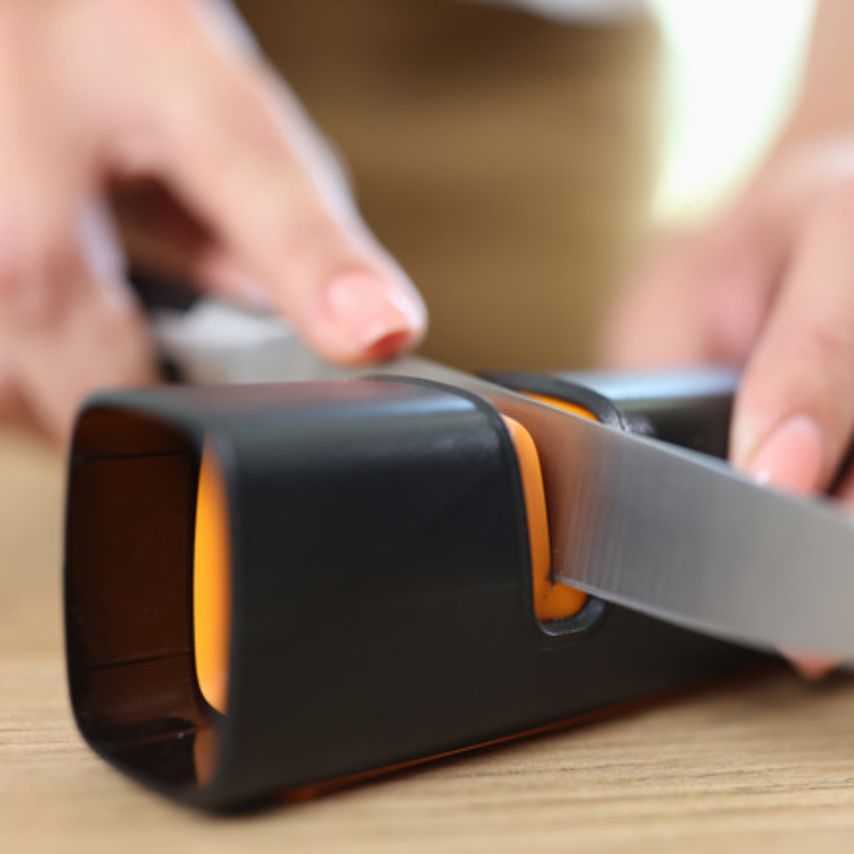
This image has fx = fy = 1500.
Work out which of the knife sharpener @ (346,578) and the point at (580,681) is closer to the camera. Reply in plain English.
That's the knife sharpener @ (346,578).

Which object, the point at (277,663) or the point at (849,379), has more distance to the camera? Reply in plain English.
Looks like the point at (849,379).

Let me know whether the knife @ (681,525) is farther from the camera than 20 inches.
Nope

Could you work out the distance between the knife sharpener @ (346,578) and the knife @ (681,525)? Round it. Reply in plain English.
Around 2 inches, point to point.

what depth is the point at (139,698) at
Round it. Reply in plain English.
About 10 inches.

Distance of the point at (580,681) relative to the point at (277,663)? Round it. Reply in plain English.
It comes to 2 inches.

